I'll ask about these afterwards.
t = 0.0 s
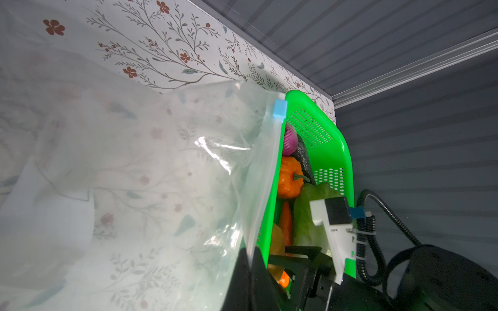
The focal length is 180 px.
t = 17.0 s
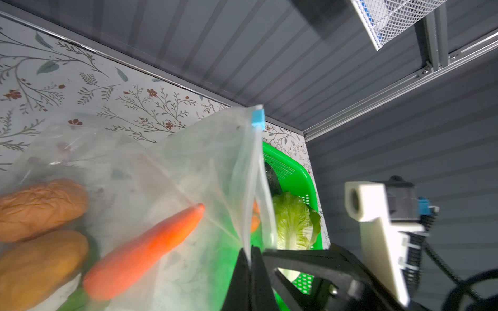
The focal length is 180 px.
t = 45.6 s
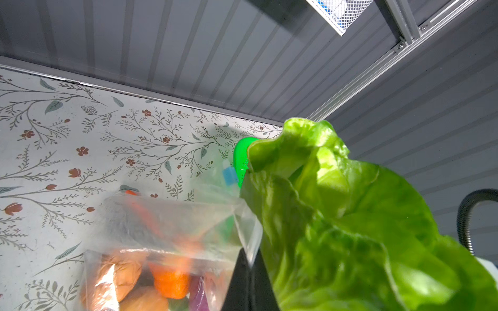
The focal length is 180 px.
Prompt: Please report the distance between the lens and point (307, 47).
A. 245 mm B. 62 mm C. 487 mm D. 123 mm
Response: C

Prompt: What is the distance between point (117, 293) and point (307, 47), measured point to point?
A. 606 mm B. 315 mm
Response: A

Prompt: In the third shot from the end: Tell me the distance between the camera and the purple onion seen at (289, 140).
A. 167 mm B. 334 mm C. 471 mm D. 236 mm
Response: B

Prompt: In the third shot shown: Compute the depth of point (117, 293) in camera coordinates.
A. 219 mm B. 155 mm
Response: A

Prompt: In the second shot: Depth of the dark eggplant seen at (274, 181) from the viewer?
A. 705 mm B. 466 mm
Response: B

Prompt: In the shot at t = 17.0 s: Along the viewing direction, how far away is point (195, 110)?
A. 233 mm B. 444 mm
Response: B

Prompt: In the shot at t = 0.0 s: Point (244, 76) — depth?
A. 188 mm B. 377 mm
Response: B

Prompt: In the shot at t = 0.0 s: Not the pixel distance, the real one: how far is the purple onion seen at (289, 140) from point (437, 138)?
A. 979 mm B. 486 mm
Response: B

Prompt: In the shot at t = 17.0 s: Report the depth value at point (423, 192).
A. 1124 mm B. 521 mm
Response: B

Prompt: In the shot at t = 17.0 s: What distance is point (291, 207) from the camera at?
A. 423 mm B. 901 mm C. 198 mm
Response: A

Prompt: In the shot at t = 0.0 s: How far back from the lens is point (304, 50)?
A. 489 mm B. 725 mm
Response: A

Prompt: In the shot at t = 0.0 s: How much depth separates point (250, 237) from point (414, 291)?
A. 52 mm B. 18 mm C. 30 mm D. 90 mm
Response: A

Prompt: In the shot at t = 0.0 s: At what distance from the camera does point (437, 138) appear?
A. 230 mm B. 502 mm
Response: B

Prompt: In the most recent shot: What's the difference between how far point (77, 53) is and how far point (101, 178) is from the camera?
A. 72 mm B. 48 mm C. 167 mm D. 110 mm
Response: B

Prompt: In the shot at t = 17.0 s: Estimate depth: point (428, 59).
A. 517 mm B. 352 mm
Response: A

